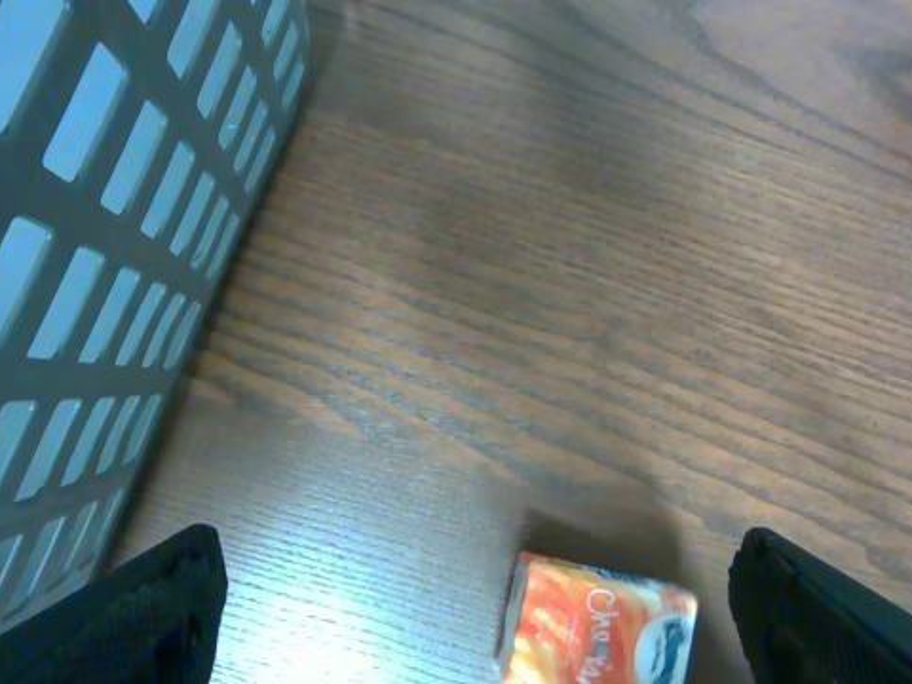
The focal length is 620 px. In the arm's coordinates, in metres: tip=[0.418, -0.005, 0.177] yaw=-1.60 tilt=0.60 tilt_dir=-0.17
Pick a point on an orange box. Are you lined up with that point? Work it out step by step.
Orange box: pixel (597, 624)
Spot straight below the gripper: (432, 475)
Gap right in the image ≈ 0.066 m
Gap up in the image ≈ -0.056 m
Image right, in the arm's axes = (cos(yaw), sin(yaw)) = (cos(-1.60), sin(-1.60)) = (-0.029, -1.000)
Image up, in the arm's axes = (-sin(yaw), cos(yaw)) = (1.000, -0.029)
Move = gap right * image right + gap up * image up = 0.066 * (-0.029, -1.000) + (-0.056) * (1.000, -0.029) = (-0.058, -0.064) m
New position = tip + move = (0.418, -0.005) + (-0.058, -0.064) = (0.360, -0.069) m
Length of the move = sqrt((-0.058)^2 + (-0.064)^2) = 0.086 m
Lined up (within 0.02 m)? 0.086 >= 0.02, so no
